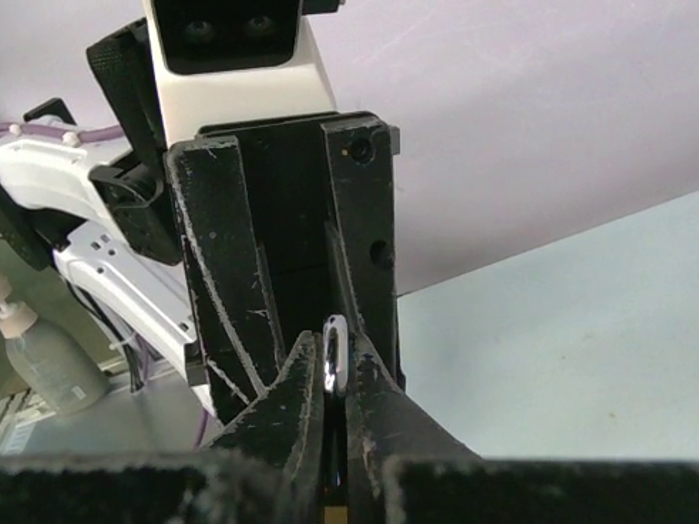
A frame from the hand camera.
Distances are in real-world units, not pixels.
<question>how far between pixel x=423, y=254 and pixel x=181, y=294</question>
<answer>The distance from pixel x=423, y=254 to pixel x=181, y=294 is 40.0 centimetres.</answer>
<question>Tell me the distance from the viewpoint to pixel x=286, y=227.</question>
<answer>The distance between the lens and pixel x=286, y=227 is 20.6 centimetres.</answer>
<question>delta depth pixel x=628, y=430 vs pixel x=200, y=113?</question>
<answer>Pixel x=628, y=430 sits deeper in the scene than pixel x=200, y=113, by 30.2 centimetres.</answer>
<question>Give the 3D distance separating pixel x=200, y=113 and pixel x=628, y=430.</question>
<answer>Between pixel x=200, y=113 and pixel x=628, y=430, the distance is 45.5 centimetres.</answer>
<question>How far is pixel x=608, y=437 from where the picture was taken?</question>
<answer>Pixel x=608, y=437 lies at roughly 51.0 centimetres from the camera.</answer>
<question>What's the range from the camera to pixel x=121, y=481?</question>
<answer>Measured from the camera, pixel x=121, y=481 is 3.4 centimetres away.</answer>
<question>From the camera's point of view, is pixel x=181, y=294 more than 23 centimetres away?</question>
<answer>yes</answer>
